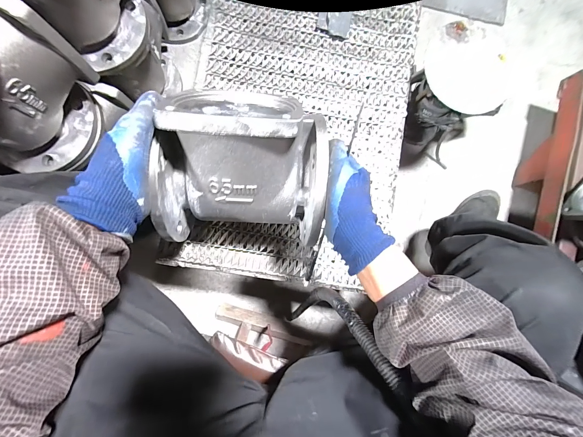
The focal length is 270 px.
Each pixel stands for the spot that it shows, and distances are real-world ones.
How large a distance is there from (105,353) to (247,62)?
19.10 inches

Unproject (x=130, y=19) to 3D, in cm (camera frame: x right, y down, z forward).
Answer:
(-27.6, -34.1, 46.1)

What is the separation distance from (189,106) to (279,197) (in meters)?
0.162

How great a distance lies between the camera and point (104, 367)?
0.254 metres

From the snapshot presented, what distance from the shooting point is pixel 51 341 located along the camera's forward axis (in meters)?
0.203

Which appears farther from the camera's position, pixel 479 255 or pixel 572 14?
pixel 572 14

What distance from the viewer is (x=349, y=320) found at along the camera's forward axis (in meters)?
0.348

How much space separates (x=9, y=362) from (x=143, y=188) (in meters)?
0.156

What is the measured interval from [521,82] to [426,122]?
371mm

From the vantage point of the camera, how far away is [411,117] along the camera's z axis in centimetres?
59.2

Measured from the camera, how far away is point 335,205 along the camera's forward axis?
0.280 metres

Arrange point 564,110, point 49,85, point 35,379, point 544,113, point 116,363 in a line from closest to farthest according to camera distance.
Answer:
point 35,379 → point 116,363 → point 49,85 → point 564,110 → point 544,113

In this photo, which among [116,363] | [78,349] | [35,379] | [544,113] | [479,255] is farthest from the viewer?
[544,113]

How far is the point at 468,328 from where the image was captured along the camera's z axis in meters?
0.234

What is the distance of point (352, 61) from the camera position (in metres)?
0.504

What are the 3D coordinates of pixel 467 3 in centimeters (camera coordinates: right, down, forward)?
(47.0, -57.4, 71.9)

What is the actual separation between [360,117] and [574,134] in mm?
485

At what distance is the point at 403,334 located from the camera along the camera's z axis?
23.9cm

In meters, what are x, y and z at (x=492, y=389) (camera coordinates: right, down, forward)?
(0.158, 0.134, 0.212)

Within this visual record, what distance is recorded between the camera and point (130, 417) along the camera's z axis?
258 millimetres

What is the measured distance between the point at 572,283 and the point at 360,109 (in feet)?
1.267

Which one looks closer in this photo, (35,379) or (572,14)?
(35,379)

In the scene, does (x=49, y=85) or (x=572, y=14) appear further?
(x=572, y=14)
